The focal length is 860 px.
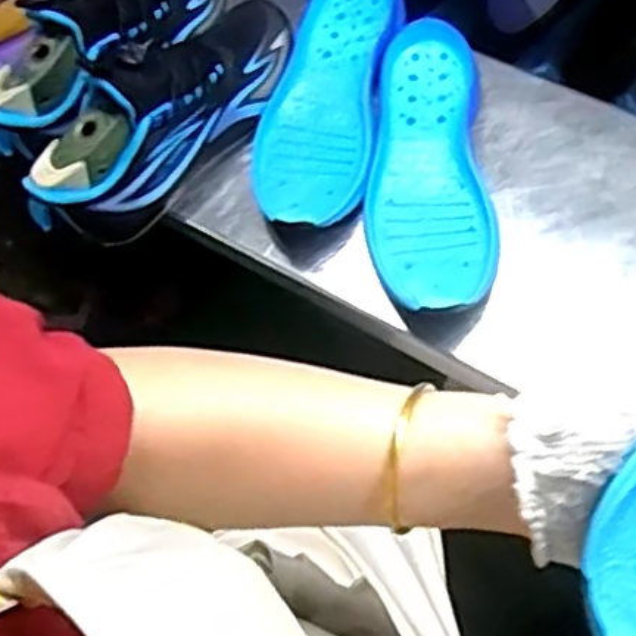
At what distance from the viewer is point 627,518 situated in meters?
0.307

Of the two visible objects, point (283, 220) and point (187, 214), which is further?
point (187, 214)

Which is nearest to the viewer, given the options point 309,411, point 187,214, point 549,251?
point 309,411

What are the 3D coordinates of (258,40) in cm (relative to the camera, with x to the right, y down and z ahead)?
(-4.6, -21.5, 65.4)

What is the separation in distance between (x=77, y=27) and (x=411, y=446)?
1.393 ft

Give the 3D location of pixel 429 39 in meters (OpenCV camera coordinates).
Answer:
(0.085, -0.216, 0.639)

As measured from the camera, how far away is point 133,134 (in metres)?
0.591

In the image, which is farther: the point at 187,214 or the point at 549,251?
the point at 187,214

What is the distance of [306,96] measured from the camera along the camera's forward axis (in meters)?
0.654

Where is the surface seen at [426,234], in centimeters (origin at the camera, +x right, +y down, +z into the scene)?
(7.6, -5.9, 59.3)

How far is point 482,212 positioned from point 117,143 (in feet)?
0.835

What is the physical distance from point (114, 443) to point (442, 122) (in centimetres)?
38.0

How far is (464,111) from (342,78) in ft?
0.330

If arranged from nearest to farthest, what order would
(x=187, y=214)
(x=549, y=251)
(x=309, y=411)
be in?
(x=309, y=411)
(x=549, y=251)
(x=187, y=214)

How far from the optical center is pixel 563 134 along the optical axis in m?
0.621

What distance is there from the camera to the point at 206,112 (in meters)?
0.631

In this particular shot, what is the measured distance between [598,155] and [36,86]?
40.6cm

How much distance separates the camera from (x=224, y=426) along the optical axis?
35.7 cm

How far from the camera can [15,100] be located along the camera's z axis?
2.017 ft

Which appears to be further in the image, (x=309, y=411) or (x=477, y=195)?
(x=477, y=195)

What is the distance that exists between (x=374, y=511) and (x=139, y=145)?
1.111 ft

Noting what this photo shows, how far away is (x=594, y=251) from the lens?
22.94 inches

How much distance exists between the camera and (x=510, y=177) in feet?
2.024
